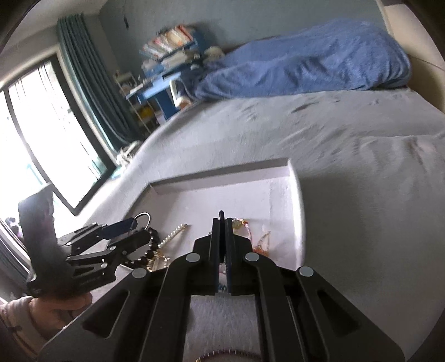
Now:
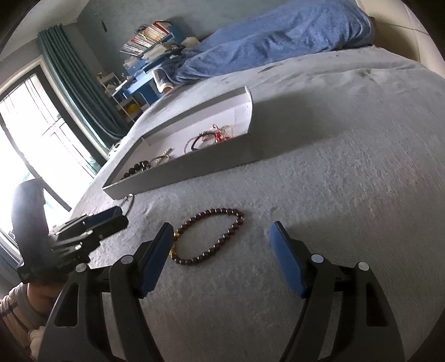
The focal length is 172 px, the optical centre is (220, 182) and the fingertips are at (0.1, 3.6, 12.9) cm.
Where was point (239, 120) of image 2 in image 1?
[275, 212]
